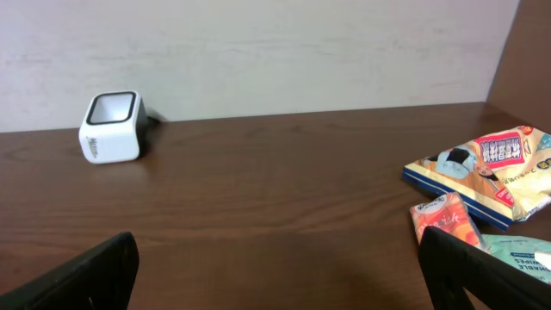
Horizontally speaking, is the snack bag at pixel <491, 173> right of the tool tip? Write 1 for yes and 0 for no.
1
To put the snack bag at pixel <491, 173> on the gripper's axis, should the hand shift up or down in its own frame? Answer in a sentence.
In the gripper's frame, pointing straight at the snack bag at pixel <491, 173> requires the gripper to move down.
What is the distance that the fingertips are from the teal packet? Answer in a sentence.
From the end effector fingertips to the teal packet it is 290 mm.
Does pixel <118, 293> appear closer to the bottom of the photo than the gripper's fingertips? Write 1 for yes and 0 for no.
1.
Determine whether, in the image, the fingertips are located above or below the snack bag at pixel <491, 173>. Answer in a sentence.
In the image, the fingertips are below the snack bag at pixel <491, 173>.
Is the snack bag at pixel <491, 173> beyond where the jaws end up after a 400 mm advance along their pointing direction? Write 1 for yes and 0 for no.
0
